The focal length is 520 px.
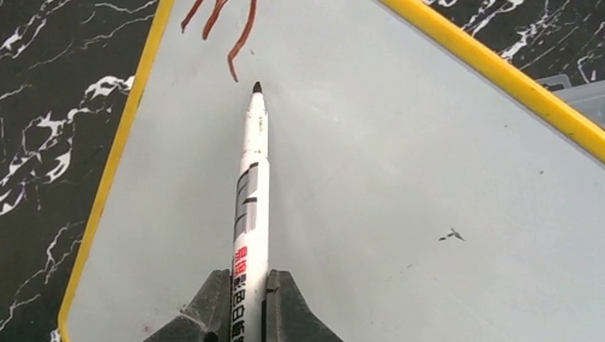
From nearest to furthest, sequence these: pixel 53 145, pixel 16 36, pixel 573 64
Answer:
pixel 53 145, pixel 16 36, pixel 573 64

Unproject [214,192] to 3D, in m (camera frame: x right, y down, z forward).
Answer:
(-0.036, 0.009, 0.210)

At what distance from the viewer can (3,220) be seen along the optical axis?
0.36 meters

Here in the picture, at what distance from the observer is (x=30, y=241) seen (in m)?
0.36

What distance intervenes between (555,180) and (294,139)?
0.08 m

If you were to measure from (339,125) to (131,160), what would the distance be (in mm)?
104

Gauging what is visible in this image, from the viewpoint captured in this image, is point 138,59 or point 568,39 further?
point 568,39

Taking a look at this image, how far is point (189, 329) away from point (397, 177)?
0.315 feet

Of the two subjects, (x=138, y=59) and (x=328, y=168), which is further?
(x=138, y=59)

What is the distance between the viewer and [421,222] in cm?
17.0

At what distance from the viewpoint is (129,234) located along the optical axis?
245mm

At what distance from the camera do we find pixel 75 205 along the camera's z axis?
37.2 centimetres

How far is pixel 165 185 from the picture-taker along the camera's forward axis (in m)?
0.22

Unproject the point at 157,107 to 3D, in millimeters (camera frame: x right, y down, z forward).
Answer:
(-60, -26, 214)

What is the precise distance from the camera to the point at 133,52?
434 millimetres

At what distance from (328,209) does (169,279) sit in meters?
0.10

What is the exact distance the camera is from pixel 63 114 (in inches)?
15.87

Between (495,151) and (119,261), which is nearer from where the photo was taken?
(495,151)

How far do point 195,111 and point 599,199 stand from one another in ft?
0.46

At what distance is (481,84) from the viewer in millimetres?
151

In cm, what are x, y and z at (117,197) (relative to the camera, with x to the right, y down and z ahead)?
(-8.8, 1.3, 24.1)

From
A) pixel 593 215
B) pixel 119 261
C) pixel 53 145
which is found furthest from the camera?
pixel 53 145
